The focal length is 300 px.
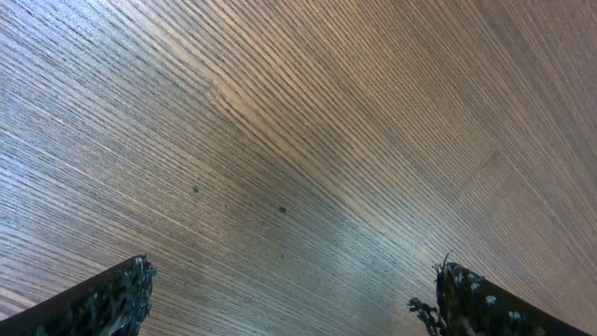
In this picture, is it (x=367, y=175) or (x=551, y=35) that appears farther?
(x=551, y=35)

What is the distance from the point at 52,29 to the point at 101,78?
0.075ft

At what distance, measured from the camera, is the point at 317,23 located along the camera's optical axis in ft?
0.484

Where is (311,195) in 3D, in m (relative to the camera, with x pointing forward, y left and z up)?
(0.168, -0.007, -0.015)

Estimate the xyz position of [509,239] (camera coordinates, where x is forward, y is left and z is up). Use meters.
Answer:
(0.233, -0.164, -0.055)

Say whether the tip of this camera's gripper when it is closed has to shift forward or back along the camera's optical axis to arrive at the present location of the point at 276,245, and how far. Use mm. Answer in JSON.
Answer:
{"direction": "forward", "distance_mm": 74}

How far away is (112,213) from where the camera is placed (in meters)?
0.138

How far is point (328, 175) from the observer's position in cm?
16.9

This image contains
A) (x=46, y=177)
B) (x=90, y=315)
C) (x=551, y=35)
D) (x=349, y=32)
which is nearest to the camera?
(x=90, y=315)

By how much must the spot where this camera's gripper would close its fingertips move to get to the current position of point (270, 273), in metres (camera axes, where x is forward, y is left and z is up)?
(0.077, 0.016, -0.026)

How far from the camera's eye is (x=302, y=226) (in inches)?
6.75

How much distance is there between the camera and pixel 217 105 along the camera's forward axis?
142 mm

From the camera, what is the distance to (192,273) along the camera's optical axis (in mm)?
157

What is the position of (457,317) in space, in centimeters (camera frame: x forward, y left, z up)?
(8.6, -4.5, -4.3)

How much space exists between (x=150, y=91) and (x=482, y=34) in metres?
0.188

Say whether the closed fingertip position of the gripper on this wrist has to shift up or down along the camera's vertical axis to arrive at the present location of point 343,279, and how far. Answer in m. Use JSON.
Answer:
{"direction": "down", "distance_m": 0.036}

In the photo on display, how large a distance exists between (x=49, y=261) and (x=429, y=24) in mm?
224

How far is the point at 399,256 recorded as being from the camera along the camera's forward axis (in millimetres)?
201

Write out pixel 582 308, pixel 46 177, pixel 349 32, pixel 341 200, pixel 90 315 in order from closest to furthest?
pixel 90 315
pixel 46 177
pixel 349 32
pixel 341 200
pixel 582 308

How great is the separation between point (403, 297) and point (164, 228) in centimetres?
16.4

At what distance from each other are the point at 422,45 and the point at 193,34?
0.121 metres

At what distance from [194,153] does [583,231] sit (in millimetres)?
328

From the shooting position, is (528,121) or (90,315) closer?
(90,315)

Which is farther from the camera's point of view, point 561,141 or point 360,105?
point 561,141

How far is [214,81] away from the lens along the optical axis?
0.139 metres

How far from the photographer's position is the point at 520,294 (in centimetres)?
25.6

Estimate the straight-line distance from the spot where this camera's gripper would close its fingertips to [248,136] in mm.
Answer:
78
